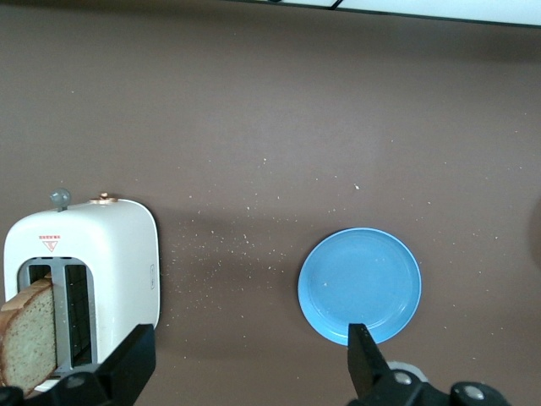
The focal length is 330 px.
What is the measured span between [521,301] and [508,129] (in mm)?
290

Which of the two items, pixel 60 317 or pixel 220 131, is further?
pixel 220 131

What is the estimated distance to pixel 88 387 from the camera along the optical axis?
10.0 cm

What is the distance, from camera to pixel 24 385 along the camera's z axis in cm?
33.9

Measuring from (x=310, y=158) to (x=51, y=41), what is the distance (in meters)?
0.439

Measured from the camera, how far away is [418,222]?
53.8cm

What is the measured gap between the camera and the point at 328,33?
1.654ft

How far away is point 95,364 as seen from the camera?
1.257ft

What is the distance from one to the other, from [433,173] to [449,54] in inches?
7.37

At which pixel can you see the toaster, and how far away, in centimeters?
[109,271], 38.0 centimeters

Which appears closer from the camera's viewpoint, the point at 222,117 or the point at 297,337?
the point at 222,117

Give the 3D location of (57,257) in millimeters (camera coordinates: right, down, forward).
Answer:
(-250, 59, 376)

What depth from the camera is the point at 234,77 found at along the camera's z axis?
0.510m

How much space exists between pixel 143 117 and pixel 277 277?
13.22 inches

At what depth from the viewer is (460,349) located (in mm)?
562

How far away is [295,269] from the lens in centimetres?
54.4

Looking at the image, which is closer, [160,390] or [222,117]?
[222,117]

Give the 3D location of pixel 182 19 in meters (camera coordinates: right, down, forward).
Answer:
(-0.140, -0.287, 0.500)
